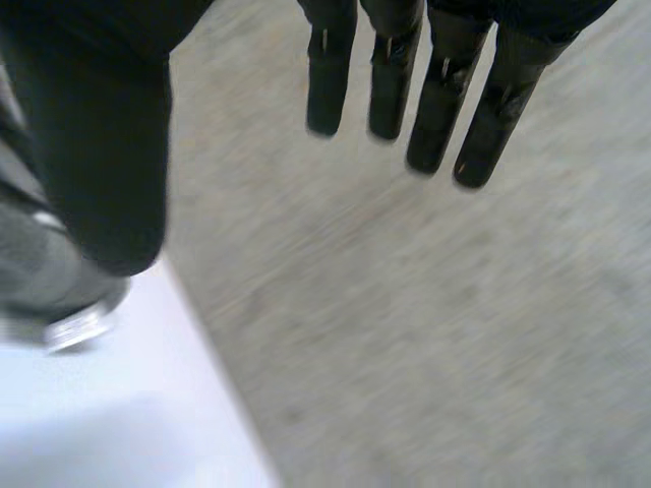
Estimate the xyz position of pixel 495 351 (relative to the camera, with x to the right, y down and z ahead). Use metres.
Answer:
(0.247, 0.157, 0.567)

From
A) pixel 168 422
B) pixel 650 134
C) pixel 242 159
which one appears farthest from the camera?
pixel 242 159

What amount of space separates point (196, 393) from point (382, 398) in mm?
268

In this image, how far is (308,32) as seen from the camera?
765 mm

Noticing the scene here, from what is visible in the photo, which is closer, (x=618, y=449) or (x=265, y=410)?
(x=618, y=449)

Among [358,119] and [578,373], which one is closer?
[578,373]

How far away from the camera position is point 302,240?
0.678 metres

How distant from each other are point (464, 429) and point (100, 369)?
0.472m

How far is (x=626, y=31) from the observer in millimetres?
617

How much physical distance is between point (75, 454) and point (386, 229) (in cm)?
48.2

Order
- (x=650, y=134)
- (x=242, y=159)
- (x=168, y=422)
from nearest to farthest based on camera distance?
(x=168, y=422) < (x=650, y=134) < (x=242, y=159)

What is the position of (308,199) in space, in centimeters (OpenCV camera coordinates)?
(-2.3, -7.0, 69.1)

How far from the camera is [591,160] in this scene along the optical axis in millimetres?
589

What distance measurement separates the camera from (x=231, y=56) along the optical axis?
31.50 inches

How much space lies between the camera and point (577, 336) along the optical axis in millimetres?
545

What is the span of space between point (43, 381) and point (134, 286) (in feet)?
0.785

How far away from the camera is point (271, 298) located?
67.0 cm

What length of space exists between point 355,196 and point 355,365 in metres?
0.270

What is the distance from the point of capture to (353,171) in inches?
26.80

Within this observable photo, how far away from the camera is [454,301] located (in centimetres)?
59.5

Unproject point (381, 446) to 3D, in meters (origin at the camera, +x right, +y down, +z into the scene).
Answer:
(0.087, 0.299, 0.578)

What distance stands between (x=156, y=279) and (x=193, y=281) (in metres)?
0.072
